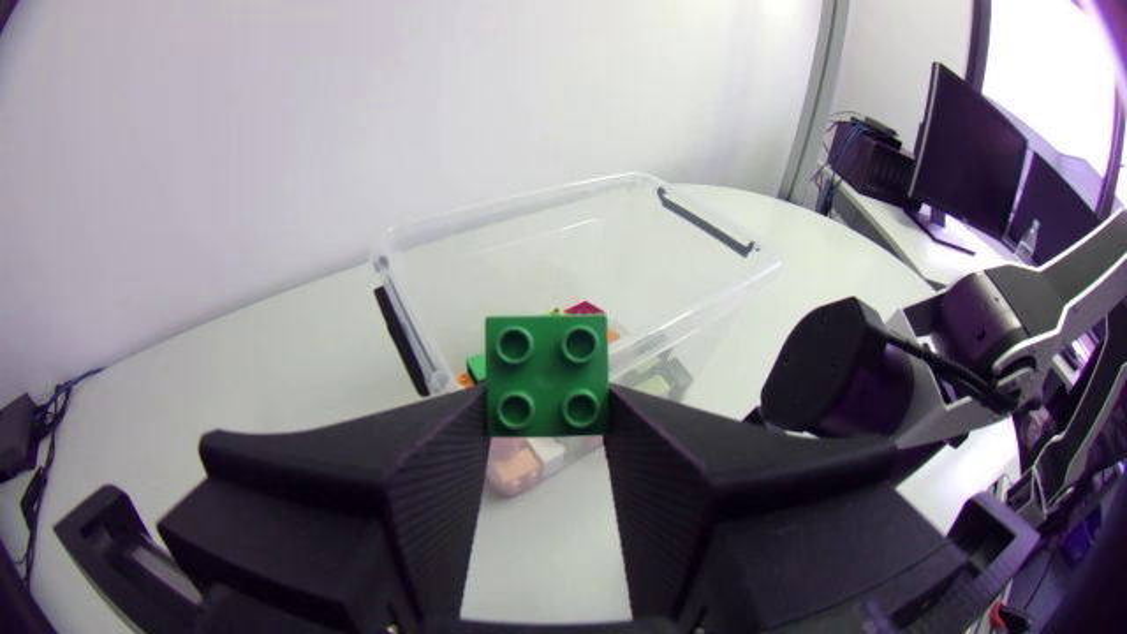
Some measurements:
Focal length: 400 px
- which farther the green brick vs the container: The container.
- dist the container at column 685, row 289 to the green brick at column 550, row 374: 32.2 centimeters.
- the green brick width: 3.1 centimeters.
